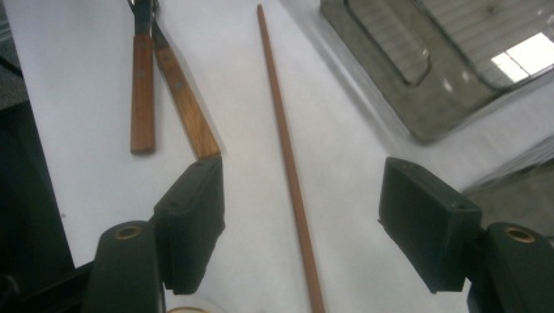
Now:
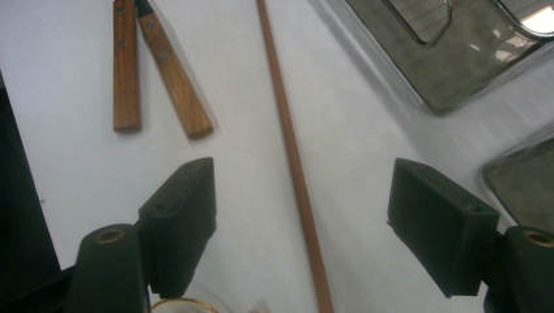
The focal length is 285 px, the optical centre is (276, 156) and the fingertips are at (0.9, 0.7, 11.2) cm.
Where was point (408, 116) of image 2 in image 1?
[396, 145]
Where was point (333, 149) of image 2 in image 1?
[329, 173]
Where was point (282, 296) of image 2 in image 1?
[281, 307]
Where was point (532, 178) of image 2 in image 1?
[502, 205]
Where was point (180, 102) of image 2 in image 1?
[192, 128]
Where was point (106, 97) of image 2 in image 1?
[124, 121]
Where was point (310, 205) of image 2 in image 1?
[306, 224]
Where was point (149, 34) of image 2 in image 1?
[165, 66]
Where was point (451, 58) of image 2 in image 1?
[432, 96]
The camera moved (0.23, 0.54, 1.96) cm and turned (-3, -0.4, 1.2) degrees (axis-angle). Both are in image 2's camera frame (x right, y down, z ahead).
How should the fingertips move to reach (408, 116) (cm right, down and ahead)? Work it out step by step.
Same point in image 1: (396, 145)
Lens distortion: small
Corrected for the turn = (396, 145) rotated by (3, 0.4, -1.2) degrees = (398, 127)
Disparity in y = 127 - 116 = 11 px
Pixels from centre = 127 - 156 = -29 px
Depth = (focal length × move down - pixels from centre × move ahead) / disparity = (285 × 0.54 - (-29) × 1.96) / 11 = (153.9 - (-56.84)) / 11 = 210.74 / 11 = 19.2 cm
Right of the camera = (x - centre x) × depth / focal length = (408 - 276) × 19.2 / 285 = 8.9 cm
Down from the camera = (y - centre y) × depth / focal length = (116 - 156) × 19.2 / 285 = -2.7 cm
Offset = (right, down, depth) - fingertips = (8.9, -2.7, 19.2) - (0.9, 0.7, 11.2) = (8.0, -3.4, 8.0) cm
Would closing now pinch that exact spot? no
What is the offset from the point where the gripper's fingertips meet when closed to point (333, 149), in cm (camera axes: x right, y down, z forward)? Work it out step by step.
Same point in image 1: (329, 173)
Lens distortion: small
Corrected for the turn = (329, 173) rotated by (3, 0.4, -1.2) degrees = (331, 157)
Disparity in y = 157 - 149 = 8 px, too small to triangulate
Depth ≈ 17.8 cm
Right of the camera = (x - centre x) × depth / focal length = (333 - 276) × 17.8 / 285 = 3.6 cm
Down from the camera = (y - centre y) × depth / focal length = (149 - 156) × 17.8 / 285 = -0.4 cm
Offset = (right, down, depth) - fingertips = (3.6, -0.4, 17.8) - (0.9, 0.7, 11.2) = (2.7, -1.1, 6.6) cm
Would closing now pinch that exact spot? no
